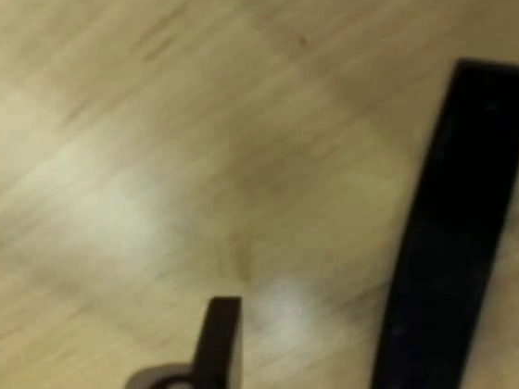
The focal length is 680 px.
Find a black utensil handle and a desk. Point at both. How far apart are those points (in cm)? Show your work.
Black utensil handle: pixel (456, 238), depth: about 15.2 cm
Desk: pixel (81, 108), depth: about 13.8 cm
Gap in the image plane: about 8.3 cm
Depth gap = 15.2 - 13.8 = 1.4 cm
Total distance = sqrt(gap in the image plane^2 + depth gap^2) = sqrt(8.3^2 + 1.4^2) = 8.4 cm
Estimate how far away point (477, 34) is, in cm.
12.5
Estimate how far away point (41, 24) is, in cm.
12.7
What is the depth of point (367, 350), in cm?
17.7
